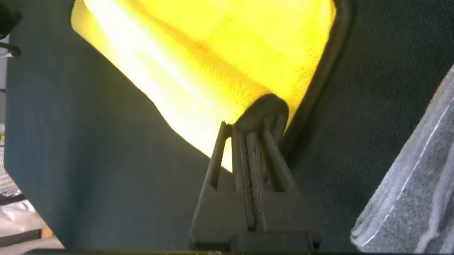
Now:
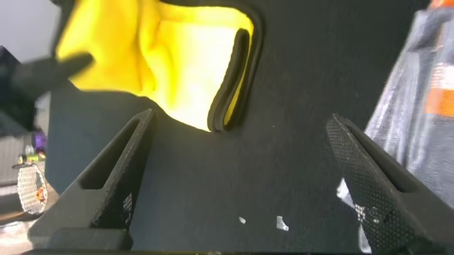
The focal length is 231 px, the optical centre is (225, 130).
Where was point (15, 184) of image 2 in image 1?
out of view
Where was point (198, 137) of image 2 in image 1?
[174, 140]
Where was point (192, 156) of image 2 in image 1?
[166, 163]
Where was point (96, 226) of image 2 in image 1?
on the gripper
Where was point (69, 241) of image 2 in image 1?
on the gripper
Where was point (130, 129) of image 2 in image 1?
on the gripper
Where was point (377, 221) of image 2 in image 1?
on the gripper
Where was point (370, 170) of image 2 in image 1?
on the gripper
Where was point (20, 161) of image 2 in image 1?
out of view
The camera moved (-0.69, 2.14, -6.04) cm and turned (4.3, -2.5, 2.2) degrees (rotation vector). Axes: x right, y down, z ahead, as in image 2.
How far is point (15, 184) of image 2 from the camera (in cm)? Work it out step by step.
Match in image 1: out of view, so can't triangulate
Depth by eye: about 212.4 cm
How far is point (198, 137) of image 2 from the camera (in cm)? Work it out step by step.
Match in image 1: (174, 140)
Lens distortion: small
Corrected for the turn = (174, 140) rotated by (-4.3, 2.5, -2.2) degrees = (185, 159)
Disparity in y = 159 - 137 = 22 px
Pixels from centre = 159 - 130 = 29 px
Depth = (focal length * move down - pixels from centre * move ahead) / disparity = (231 * 2.14 - 29 * (-6.04)) / 22 = (494.34 - (-175.16)) / 22 = 669.5 / 22 = 30.4 cm
